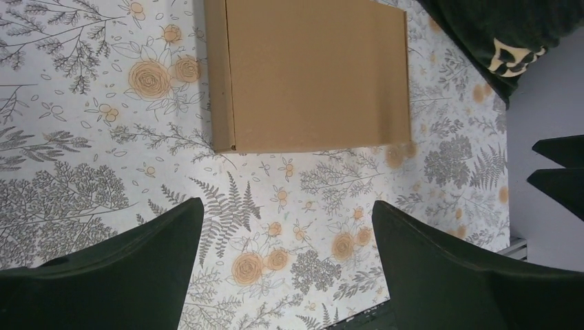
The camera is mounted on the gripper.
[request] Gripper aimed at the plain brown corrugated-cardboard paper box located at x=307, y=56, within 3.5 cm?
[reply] No
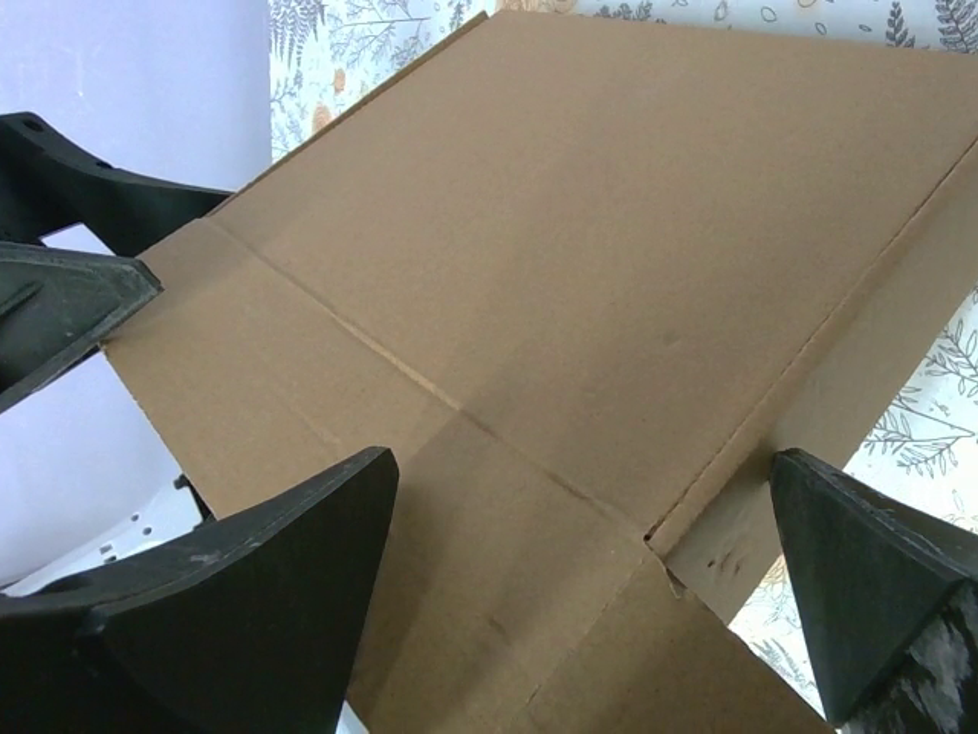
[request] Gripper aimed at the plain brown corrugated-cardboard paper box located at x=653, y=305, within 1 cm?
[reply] No
